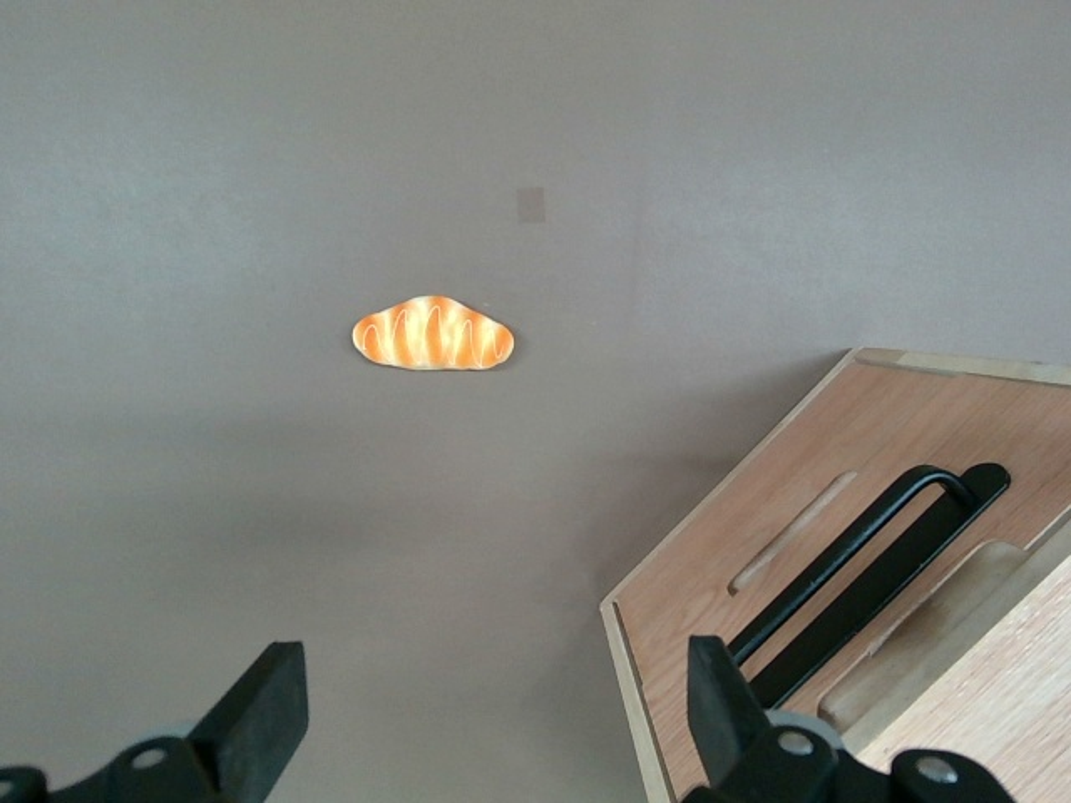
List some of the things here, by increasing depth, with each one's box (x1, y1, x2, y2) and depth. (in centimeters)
wooden box: [602, 350, 1071, 803], 28.4 cm
orange croissant: [353, 296, 514, 370], 55.2 cm

